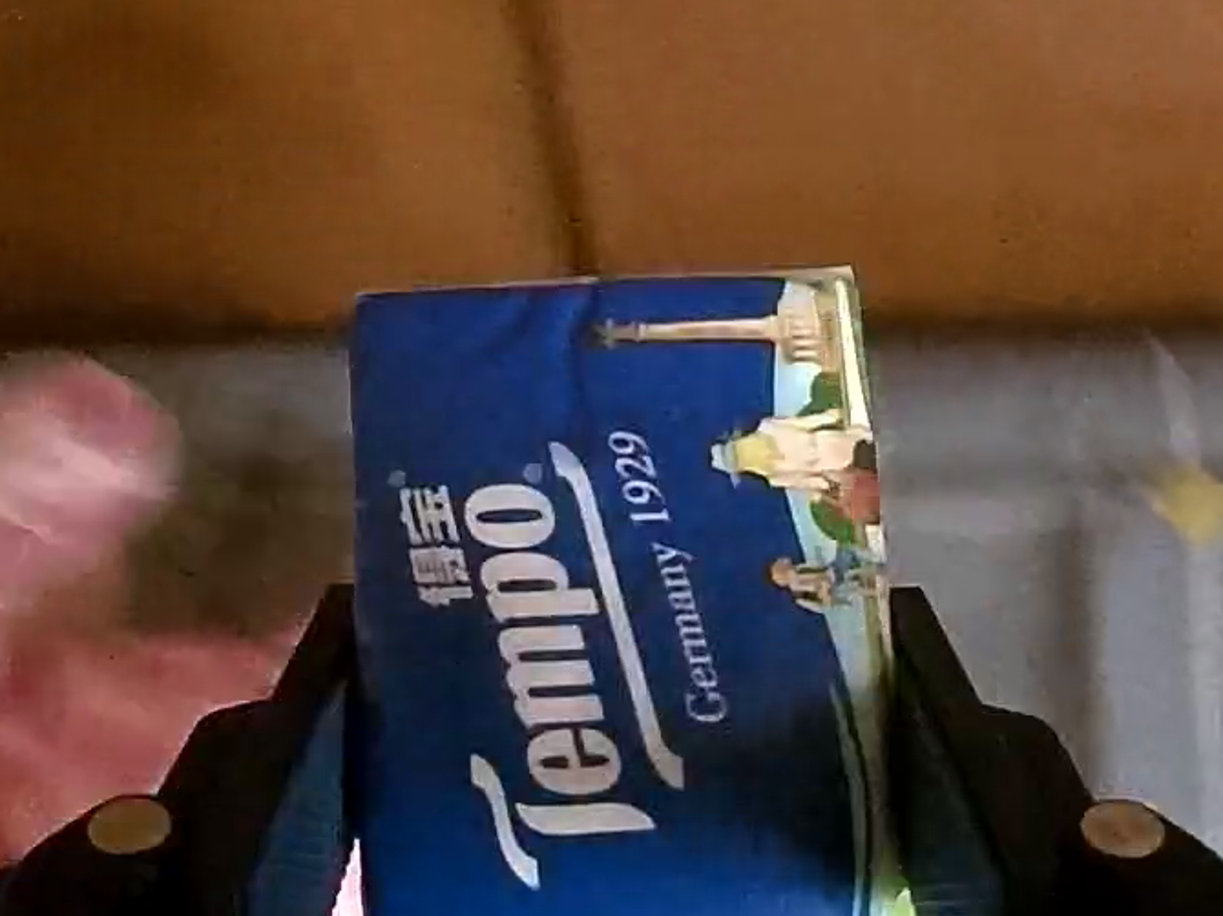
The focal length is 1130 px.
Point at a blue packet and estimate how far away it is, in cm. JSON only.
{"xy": [621, 588], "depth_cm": 10.3}
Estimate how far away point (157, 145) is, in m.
0.328
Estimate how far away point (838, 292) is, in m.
0.113
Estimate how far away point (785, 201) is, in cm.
32.9
